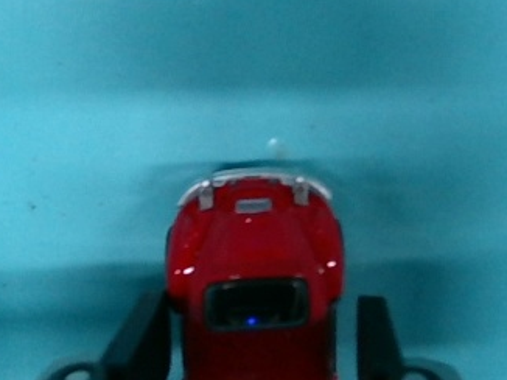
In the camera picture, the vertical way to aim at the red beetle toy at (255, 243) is up.
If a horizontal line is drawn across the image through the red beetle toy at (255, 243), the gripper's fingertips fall below it.
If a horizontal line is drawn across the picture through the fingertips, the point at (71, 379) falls below it.
